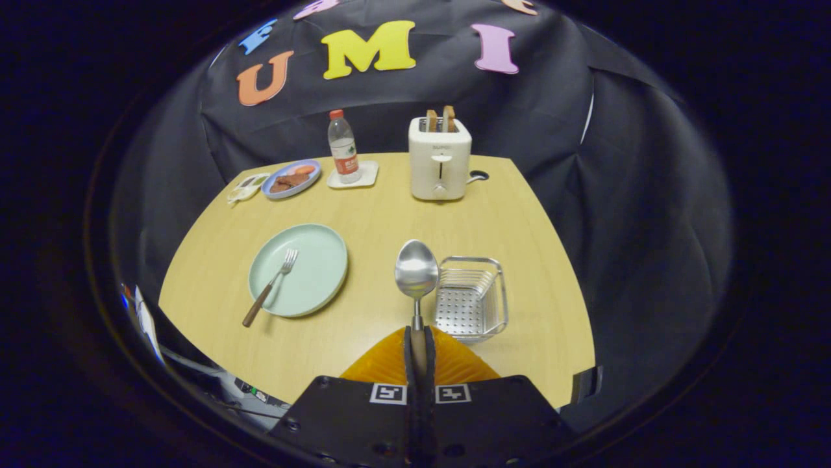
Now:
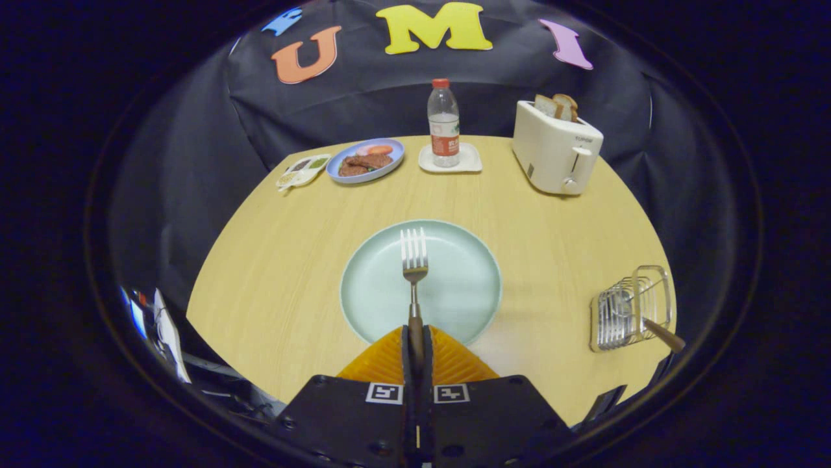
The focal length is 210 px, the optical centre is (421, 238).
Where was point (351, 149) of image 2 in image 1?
[285, 168]
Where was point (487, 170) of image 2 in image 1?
[379, 183]
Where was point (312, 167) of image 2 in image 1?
[255, 184]
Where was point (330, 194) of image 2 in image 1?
[262, 207]
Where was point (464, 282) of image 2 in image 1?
[325, 270]
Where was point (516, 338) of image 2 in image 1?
[355, 317]
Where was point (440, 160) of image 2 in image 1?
[344, 178]
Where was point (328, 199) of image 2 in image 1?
[261, 212]
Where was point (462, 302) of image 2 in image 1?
[320, 284]
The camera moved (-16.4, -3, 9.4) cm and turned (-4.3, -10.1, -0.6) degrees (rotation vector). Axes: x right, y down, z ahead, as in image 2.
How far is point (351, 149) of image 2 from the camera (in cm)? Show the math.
Same point in image 1: (285, 168)
Lens distortion: too large to triangulate
Estimated depth ≈ 52.9 cm
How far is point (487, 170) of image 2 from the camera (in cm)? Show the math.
Same point in image 1: (379, 183)
Lens distortion: too large to triangulate
Estimated depth ≈ 43.3 cm
